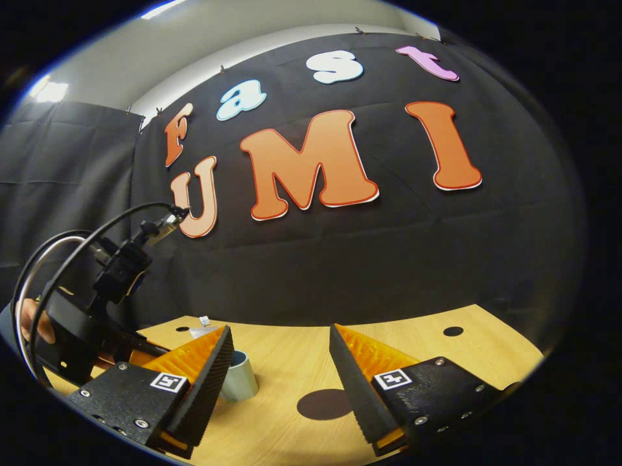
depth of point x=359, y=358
I'd estimate 9.4 centimeters.

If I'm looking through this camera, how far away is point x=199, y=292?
It's about 70.9 centimeters away.

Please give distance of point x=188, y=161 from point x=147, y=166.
About 39.4 centimeters apart.

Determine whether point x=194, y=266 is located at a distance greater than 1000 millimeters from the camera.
No.

